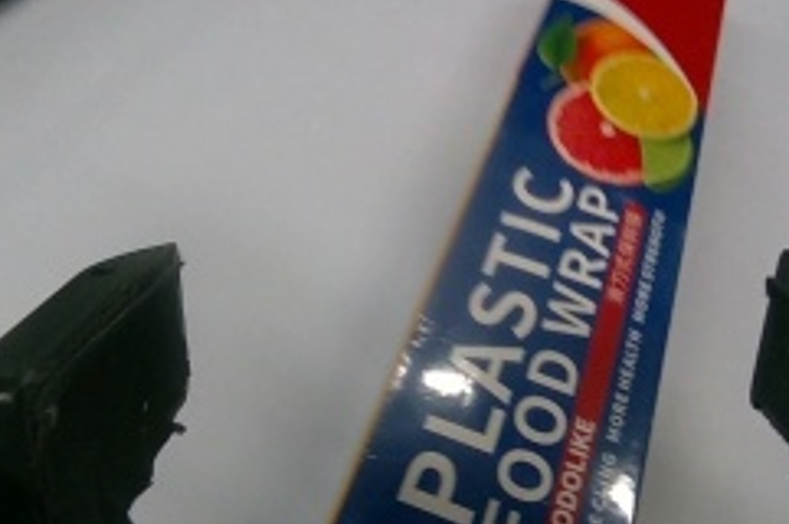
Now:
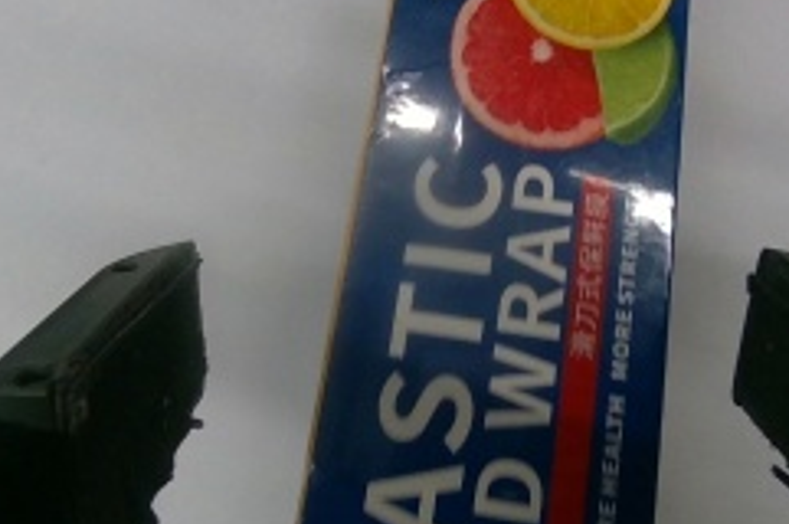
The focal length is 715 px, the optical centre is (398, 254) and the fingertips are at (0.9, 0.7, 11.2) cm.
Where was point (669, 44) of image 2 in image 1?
[690, 145]
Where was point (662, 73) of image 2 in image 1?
[683, 158]
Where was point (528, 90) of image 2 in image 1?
[596, 148]
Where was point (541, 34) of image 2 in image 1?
[609, 121]
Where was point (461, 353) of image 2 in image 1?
[531, 281]
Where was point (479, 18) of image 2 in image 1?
[571, 106]
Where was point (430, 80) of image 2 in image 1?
[533, 129]
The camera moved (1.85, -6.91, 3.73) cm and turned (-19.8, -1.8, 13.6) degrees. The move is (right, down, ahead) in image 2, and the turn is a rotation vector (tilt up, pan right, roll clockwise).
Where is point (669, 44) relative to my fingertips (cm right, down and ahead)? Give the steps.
Match in image 1: (690, 145)
Lens distortion: small
With the camera's turn undone = (690, 145) rotated by (19.8, 1.8, -13.6) degrees = (689, -220)
Parallax in y = -220 - 44 = -264 px
Pixels from centre = -220 - 254 = -474 px
Depth = (focal length × move down - pixels from centre × move ahead) / parallax = (715 × (-6.91) - (-474) × 3.73) / (-264) = (-4940.65 - (-1768.02)) / (-264) = -3172.63 / (-264) = 12.0 cm
Right of the camera = (x - centre x) × depth / focal length = (669 - 398) × 12.0 / 715 = 4.5 cm
Down from the camera = (y - centre y) × depth / focal length = (44 - 254) × 12.0 / 715 = -3.5 cm
From the fingertips = (right, down, depth) - fingertips = (4.5, -3.5, 12.0) - (0.9, 0.7, 11.2) = (3.6, -4.2, 0.8) cm
Between the fingers? no
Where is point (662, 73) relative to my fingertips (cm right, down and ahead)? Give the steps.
Match in image 1: (683, 158)
Lens distortion: small
With the camera's turn undone = (683, 158) rotated by (19.8, 1.8, -13.6) degrees = (683, -200)
Parallax in y = -200 - 73 = -273 px
Pixels from centre = -200 - 254 = -454 px
Depth = (focal length × move down - pixels from centre × move ahead) / parallax = (715 × (-6.91) - (-454) × 3.73) / (-273) = (-4940.65 - (-1693.42)) / (-273) = -3247.23 / (-273) = 11.9 cm
Right of the camera = (x - centre x) × depth / focal length = (662 - 398) × 11.9 / 715 = 4.4 cm
Down from the camera = (y - centre y) × depth / focal length = (73 - 254) × 11.9 / 715 = -3.0 cm
From the fingertips = (right, down, depth) - fingertips = (4.4, -3.0, 11.9) - (0.9, 0.7, 11.2) = (3.5, -3.7, 0.7) cm
Between the fingers? no
